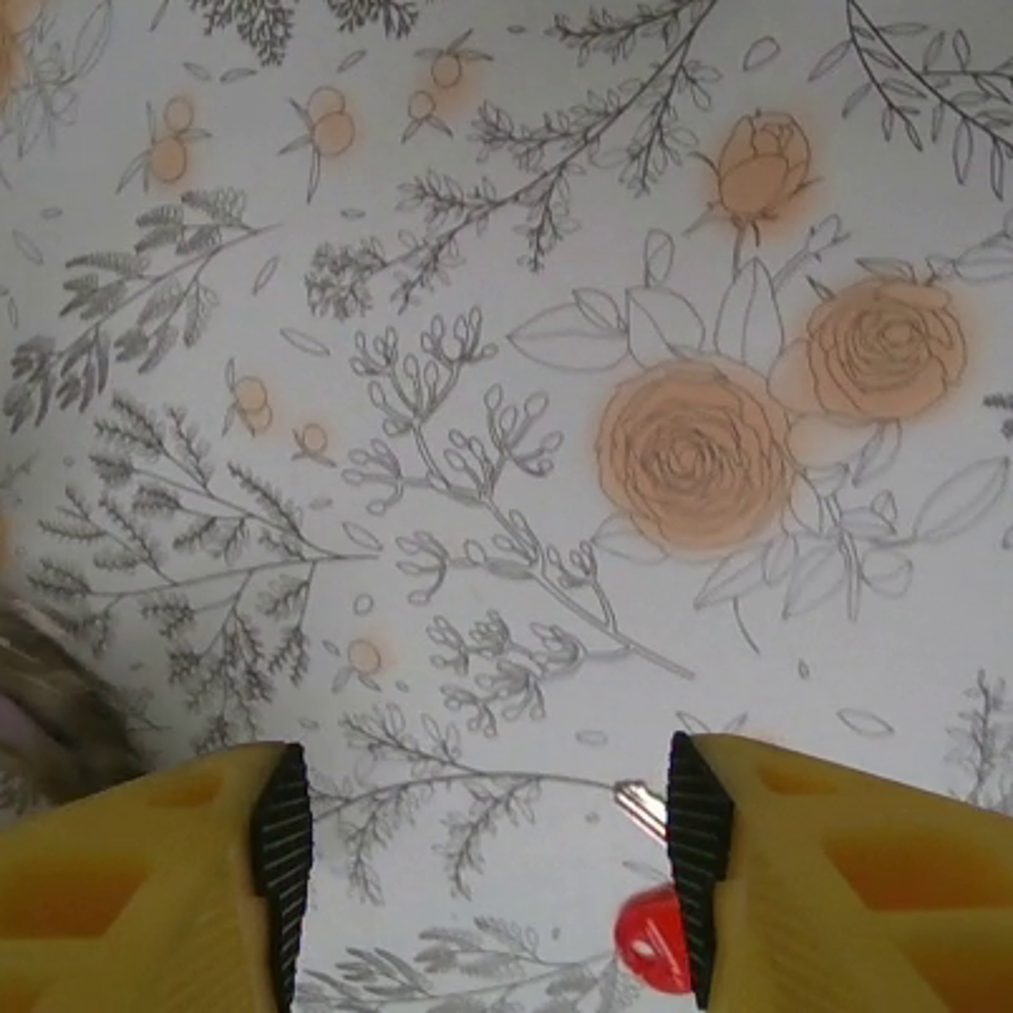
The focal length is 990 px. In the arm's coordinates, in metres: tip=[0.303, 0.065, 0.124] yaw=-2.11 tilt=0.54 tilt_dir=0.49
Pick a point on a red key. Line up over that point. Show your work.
Red key: pixel (651, 943)
Where the gripper would land: (744, 500)
Error right in the image ≈ -0.017 m
Error up in the image ≈ -0.104 m
Image right, in the arm's axes = (cos(yaw), sin(yaw)) = (cos(-2.11), sin(-2.11)) = (-0.513, -0.858)
Image up, in the arm's axes = (-sin(yaw), cos(yaw)) = (0.858, -0.513)
Move = error right × image right + error up × image up = -0.017 × (-0.513, -0.858) + (-0.104) × (0.858, -0.513) = (-0.081, 0.068) m
New position = tip + move = (0.303, 0.065) + (-0.081, 0.068) = (0.222, 0.133) m
Distance to move = √((-0.081)² + 0.068²) = 0.106 m
Already lined up (within 0.02 m)? 0.106 ≥ 0.02, so no
